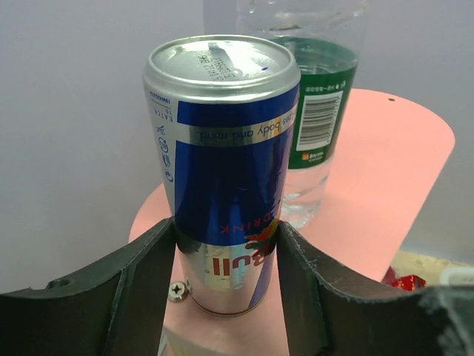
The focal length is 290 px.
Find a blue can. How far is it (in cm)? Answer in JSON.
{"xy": [222, 170], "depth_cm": 9.7}
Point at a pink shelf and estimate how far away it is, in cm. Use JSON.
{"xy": [378, 185], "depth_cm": 24.8}
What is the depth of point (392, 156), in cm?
28.1
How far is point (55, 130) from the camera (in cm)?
24.6
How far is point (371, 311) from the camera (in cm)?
4.6
